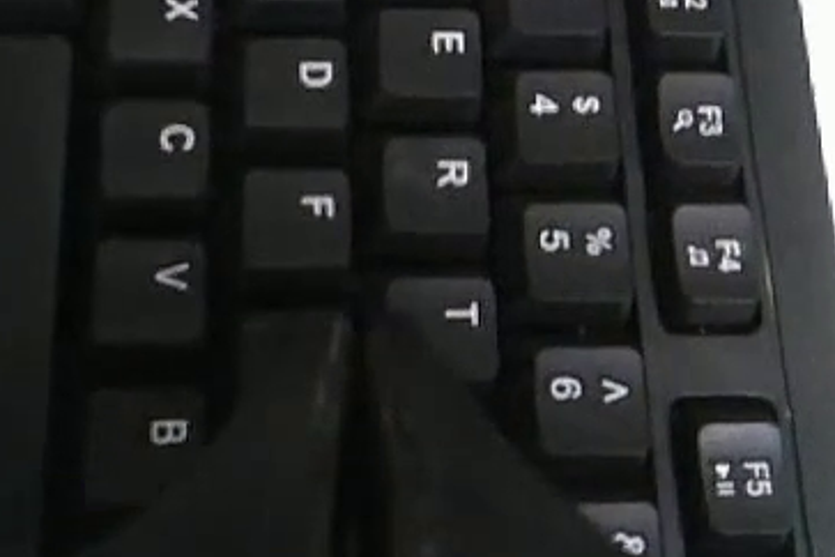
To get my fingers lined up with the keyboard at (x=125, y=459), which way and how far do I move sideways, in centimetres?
Should be 2.8 centimetres left.
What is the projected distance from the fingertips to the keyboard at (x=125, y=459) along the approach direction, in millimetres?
Roughly 16 millimetres ahead of the tips.
